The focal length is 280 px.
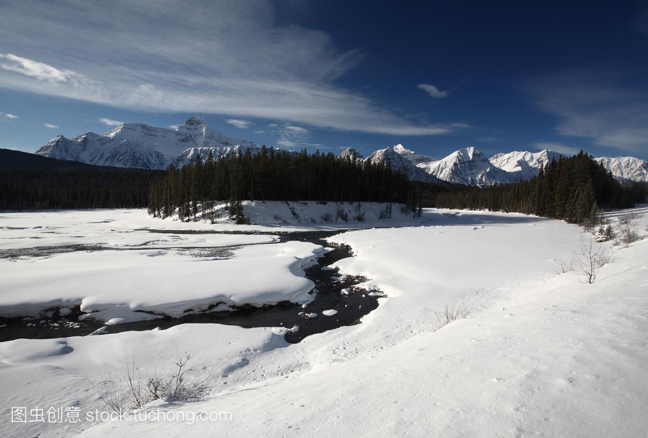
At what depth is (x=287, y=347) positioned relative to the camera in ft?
30.3

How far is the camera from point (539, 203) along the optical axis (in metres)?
74.6

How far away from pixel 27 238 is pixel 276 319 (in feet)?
135

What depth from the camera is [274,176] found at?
219 feet

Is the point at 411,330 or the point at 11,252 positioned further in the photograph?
the point at 11,252

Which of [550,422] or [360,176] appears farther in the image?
[360,176]

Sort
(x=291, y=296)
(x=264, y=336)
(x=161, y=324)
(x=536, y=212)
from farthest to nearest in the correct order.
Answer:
(x=536, y=212) → (x=291, y=296) → (x=161, y=324) → (x=264, y=336)

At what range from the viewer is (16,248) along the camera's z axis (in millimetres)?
28297

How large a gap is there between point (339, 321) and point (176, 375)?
6.34m

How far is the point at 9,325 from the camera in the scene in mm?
11266

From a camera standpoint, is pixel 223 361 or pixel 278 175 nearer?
pixel 223 361

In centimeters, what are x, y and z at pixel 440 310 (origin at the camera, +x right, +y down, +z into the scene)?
(481, 378, 1166)

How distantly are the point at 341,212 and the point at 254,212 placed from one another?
21160 millimetres

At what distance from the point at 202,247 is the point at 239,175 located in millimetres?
33123

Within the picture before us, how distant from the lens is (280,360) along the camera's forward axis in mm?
8375

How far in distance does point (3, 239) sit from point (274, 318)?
43.4 m

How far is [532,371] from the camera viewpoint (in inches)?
157

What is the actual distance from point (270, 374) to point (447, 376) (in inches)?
196

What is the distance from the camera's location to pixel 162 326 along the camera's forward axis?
11.2m

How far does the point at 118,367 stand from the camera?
7.53m

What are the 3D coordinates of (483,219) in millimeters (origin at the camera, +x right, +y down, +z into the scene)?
(44164, 0, 78250)

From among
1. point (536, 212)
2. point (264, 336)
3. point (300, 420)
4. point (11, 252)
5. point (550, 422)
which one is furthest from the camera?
point (536, 212)

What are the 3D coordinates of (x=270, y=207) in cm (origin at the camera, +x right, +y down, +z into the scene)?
(-1177, -257, 6234)
